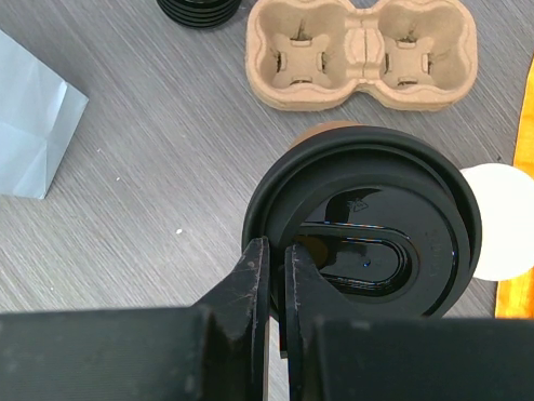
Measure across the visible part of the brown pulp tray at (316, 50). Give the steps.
Physical size ≈ 21.3 cm
Edge pixels: (247, 49), (477, 49)
Size in the image = 477 − 247 = 230 px
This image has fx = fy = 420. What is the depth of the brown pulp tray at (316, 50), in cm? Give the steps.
Depth = focal length × physical size / size in the image = 420 × 21.3 / 230 = 38.9 cm
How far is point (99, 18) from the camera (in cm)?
42.8
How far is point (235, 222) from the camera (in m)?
0.430
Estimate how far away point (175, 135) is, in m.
0.429
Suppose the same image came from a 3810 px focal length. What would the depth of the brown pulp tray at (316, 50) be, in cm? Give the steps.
Depth = focal length × physical size / size in the image = 3810 × 21.3 / 230 = 352.8 cm
